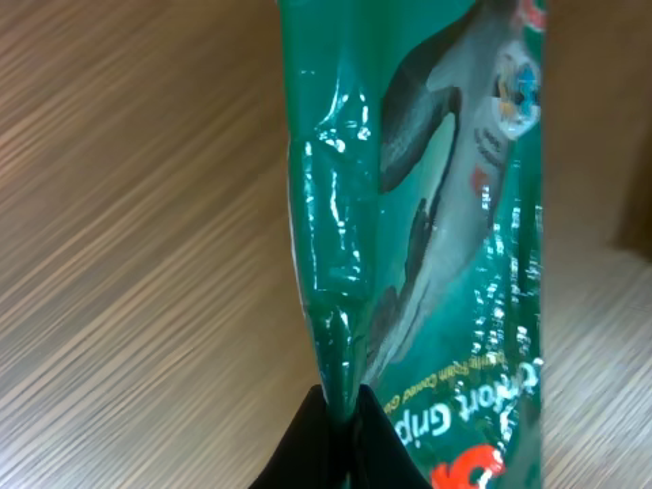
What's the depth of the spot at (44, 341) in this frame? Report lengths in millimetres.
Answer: The spot at (44, 341) sits about 165 mm away.
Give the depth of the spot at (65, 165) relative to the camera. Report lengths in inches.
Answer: Somewhere near 6.7 in.
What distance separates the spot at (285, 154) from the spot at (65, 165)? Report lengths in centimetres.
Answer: The distance is about 8.4 cm.
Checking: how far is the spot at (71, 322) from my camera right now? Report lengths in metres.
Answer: I'd say 0.167 m.
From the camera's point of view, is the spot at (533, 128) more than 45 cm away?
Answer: no
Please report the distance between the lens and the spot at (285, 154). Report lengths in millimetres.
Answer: Estimated at 180 mm.
